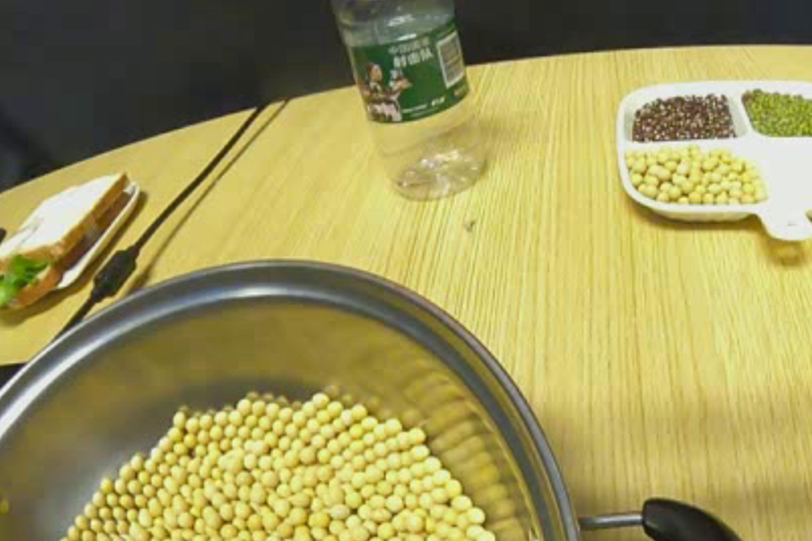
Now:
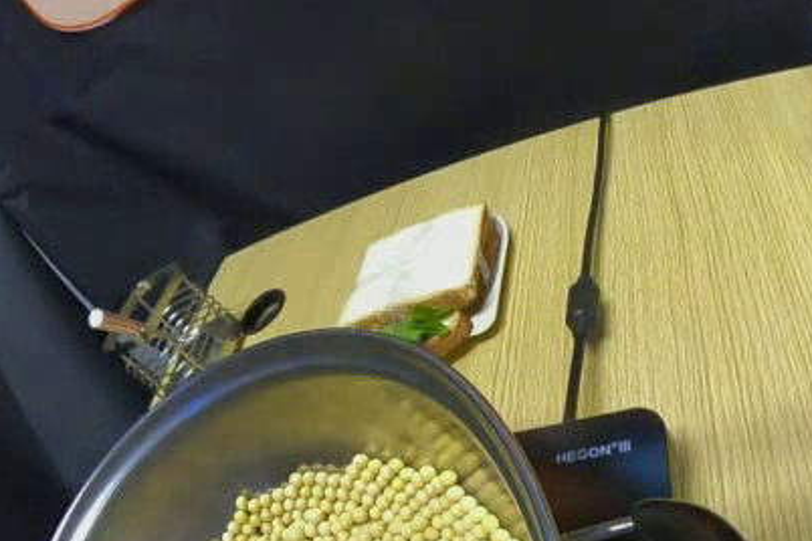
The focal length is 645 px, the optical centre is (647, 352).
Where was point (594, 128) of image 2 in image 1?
[268, 110]
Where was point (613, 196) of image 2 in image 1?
[221, 176]
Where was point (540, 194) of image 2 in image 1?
[186, 168]
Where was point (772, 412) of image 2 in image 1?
hidden
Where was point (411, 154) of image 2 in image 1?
[150, 119]
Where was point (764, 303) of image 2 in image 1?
hidden
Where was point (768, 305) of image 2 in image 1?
hidden
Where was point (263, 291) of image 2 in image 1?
out of view
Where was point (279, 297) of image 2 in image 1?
[2, 237]
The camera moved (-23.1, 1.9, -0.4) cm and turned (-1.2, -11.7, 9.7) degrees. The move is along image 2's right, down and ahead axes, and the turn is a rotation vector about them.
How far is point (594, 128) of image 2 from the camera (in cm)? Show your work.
Match in image 1: (268, 110)
Lens distortion: too large to triangulate
Depth ≈ 54.1 cm
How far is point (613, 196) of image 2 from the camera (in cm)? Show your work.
Match in image 1: (221, 176)
Lens distortion: too large to triangulate
Depth ≈ 46.2 cm
